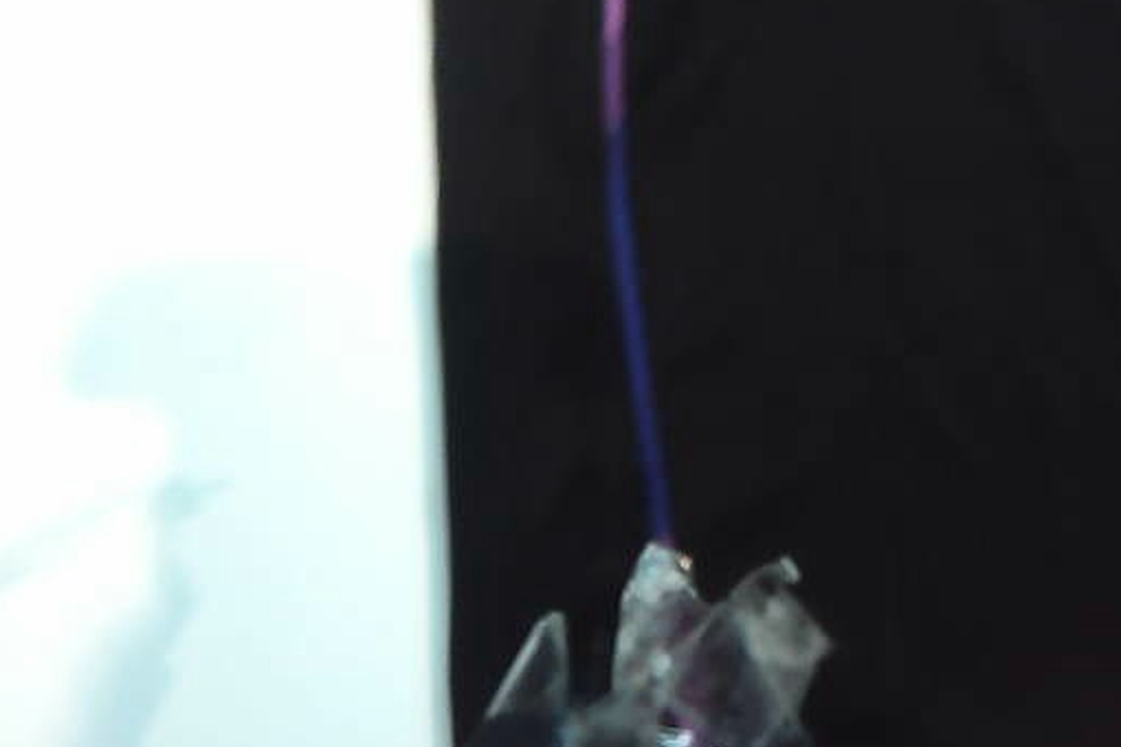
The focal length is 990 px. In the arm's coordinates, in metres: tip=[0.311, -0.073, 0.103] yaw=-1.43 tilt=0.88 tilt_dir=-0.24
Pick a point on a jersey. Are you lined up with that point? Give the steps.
Jersey: at (944, 293)
Spot straight below the gripper: (419, 624)
Offset right in the picture ~ 0.108 m
Offset up in the picture ~ 0.069 m
Picture right, in the arm's axes = (cos(yaw), sin(yaw)) = (cos(-1.43), sin(-1.43)) = (0.140, -0.990)
Picture up, in the arm's axes = (-sin(yaw), cos(yaw)) = (0.990, 0.140)
Move = offset right * picture right + offset up * picture up = 0.108 * (0.140, -0.990) + 0.069 * (0.990, 0.140) = (0.083, -0.097) m
Goal = tip + move = (0.311, -0.073) + (0.083, -0.097) = (0.394, -0.170) m
Distance to move = sqrt(0.083**2 + (-0.097)**2) = 0.128 m
Lined up (within 0.02 m)? 0.128 >= 0.02, so no
